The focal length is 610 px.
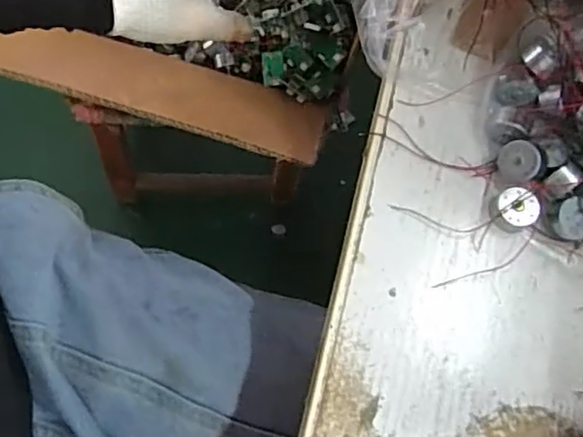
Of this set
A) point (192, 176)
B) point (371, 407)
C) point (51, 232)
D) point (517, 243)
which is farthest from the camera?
point (192, 176)

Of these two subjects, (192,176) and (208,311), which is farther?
(192,176)

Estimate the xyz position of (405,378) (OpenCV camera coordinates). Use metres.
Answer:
(0.059, 0.084, 0.330)

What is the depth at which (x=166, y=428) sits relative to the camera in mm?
384

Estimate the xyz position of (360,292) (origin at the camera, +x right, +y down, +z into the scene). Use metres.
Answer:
(0.037, 0.040, 0.342)

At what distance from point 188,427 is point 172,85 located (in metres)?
0.274

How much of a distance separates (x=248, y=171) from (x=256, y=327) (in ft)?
1.938

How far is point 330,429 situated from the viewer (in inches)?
12.51

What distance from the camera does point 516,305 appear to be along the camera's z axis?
350 mm

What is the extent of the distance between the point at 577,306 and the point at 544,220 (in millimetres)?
50

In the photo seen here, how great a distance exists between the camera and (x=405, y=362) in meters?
0.333

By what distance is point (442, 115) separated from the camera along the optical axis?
381 millimetres

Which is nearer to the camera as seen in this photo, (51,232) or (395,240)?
(395,240)

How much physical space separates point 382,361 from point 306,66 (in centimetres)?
30.9

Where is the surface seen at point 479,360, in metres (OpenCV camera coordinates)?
(0.100, 0.076, 0.338)

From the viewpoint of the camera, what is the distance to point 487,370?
13.23 inches

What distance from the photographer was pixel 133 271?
426mm

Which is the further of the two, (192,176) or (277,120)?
(192,176)

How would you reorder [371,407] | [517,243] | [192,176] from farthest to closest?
[192,176]
[517,243]
[371,407]

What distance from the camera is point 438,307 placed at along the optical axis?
34.4 centimetres

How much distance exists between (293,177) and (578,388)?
703 millimetres

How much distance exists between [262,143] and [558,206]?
8.38 inches

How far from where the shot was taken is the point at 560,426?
33.2 centimetres
